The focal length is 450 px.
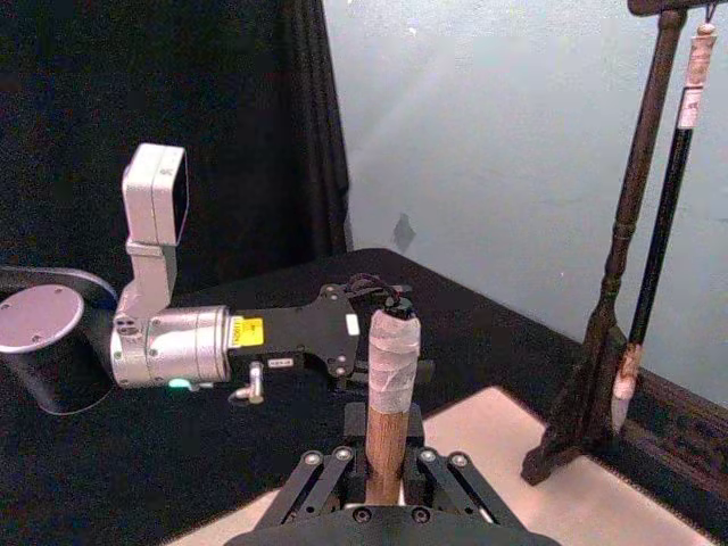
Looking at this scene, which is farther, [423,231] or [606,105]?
[423,231]

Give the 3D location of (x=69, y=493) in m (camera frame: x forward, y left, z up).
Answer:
(0.379, 0.249, -0.188)

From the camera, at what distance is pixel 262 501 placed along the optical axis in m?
0.359

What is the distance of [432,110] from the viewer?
0.661m

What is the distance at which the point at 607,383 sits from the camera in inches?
12.77

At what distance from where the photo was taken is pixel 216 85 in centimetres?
81.3

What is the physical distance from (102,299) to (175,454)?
166mm

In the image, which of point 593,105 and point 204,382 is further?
point 593,105

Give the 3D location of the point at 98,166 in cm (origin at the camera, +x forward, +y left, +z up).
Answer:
(75.3, 44.6, 18.1)

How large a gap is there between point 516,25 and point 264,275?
1.769ft

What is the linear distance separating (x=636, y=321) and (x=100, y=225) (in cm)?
81.3

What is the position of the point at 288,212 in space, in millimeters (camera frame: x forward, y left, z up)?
(961, 157, 131)

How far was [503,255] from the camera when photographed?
0.616 m

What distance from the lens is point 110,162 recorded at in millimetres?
760

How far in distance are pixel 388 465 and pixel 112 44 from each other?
82.6cm

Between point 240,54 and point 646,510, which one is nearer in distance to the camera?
point 646,510

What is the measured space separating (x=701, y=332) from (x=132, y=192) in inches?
19.14

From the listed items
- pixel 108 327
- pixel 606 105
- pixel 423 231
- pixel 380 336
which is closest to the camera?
pixel 380 336

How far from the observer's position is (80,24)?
684 mm

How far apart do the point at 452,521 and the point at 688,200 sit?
427mm

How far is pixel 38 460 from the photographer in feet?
1.362

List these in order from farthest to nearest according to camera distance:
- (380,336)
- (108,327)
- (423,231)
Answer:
(423,231), (108,327), (380,336)

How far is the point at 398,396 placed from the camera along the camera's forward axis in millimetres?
123
